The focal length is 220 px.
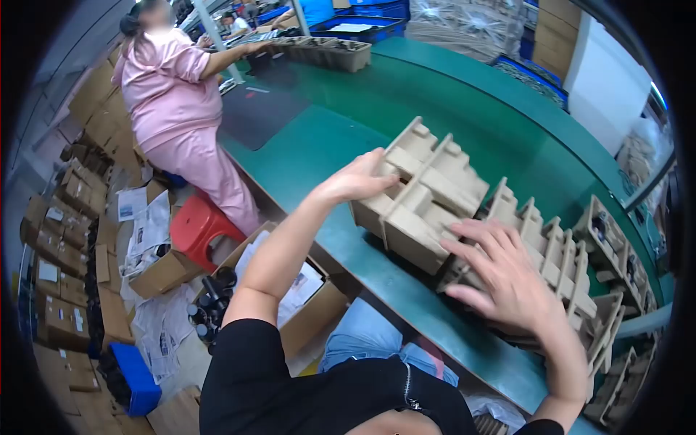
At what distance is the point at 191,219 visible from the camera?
0.973 meters

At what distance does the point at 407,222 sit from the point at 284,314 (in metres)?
0.705

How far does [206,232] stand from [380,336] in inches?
36.09

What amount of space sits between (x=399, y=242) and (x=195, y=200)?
1.156 metres

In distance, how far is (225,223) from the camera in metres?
1.008

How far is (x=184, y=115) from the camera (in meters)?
0.578

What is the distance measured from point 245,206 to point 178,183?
154.1 cm

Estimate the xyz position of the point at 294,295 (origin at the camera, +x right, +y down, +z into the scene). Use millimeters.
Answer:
(-197, 300, 847)

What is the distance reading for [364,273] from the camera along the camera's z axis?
1.466ft

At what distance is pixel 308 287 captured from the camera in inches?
33.96

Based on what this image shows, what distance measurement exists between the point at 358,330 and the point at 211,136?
2.813 feet

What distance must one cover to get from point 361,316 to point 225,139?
2.751ft

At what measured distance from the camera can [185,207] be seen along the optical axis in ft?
3.388

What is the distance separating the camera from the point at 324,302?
816 mm

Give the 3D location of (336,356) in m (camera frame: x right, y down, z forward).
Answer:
(-0.019, 0.341, 0.490)

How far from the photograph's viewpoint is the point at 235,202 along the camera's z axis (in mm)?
940

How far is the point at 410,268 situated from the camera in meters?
0.449

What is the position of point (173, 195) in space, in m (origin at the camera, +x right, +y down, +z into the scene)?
(-1.770, -0.267, 1.803)
